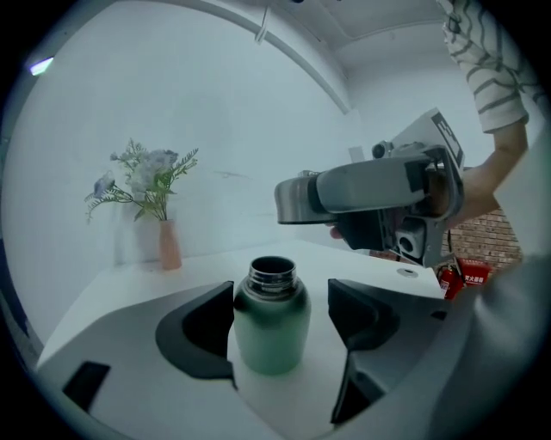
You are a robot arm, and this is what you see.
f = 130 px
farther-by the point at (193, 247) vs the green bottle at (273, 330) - 11.8 inches
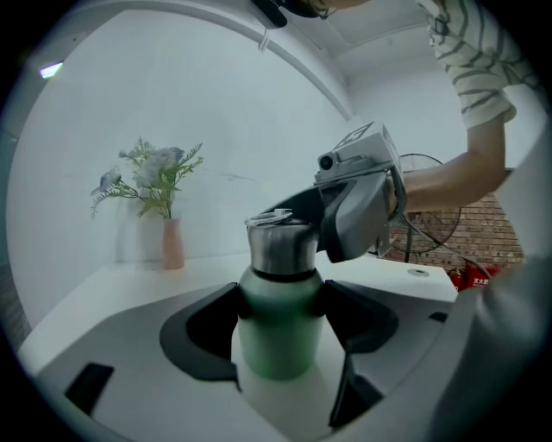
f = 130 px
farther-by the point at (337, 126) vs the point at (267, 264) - 37.6 inches
